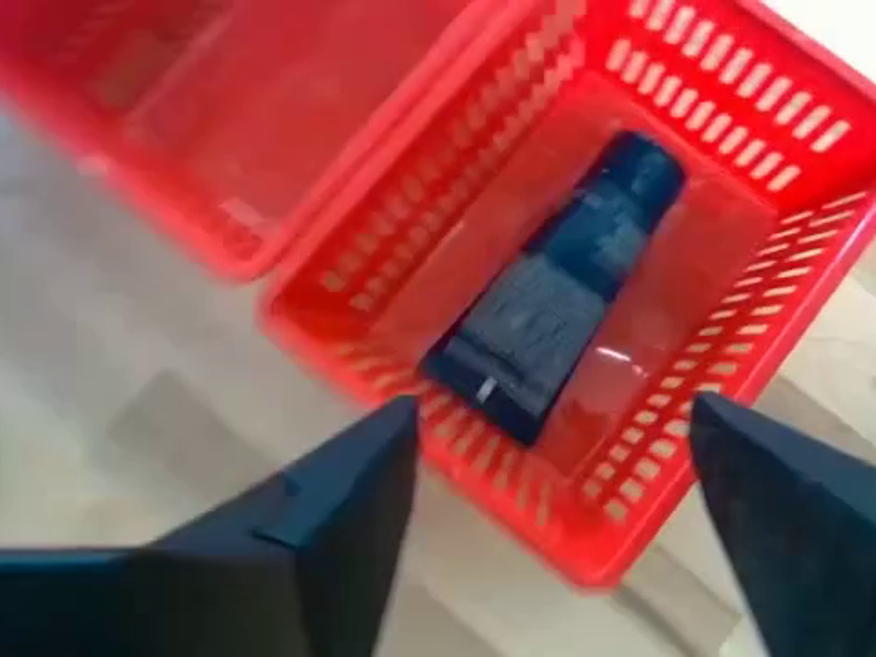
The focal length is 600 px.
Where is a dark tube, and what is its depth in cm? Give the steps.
Pixel: (559, 291)
Endpoints: (472, 408), (669, 154)
Size in pixels = √((669 - 472)² + (408 - 154)²) = 321 px
Actual size ≈ 10.2 cm
Depth = focal length · actual size / size in pixels = 600 · 10.2 / 321 = 19.1 cm
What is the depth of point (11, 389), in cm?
20.1
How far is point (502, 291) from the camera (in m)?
0.191
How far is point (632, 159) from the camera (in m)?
0.184
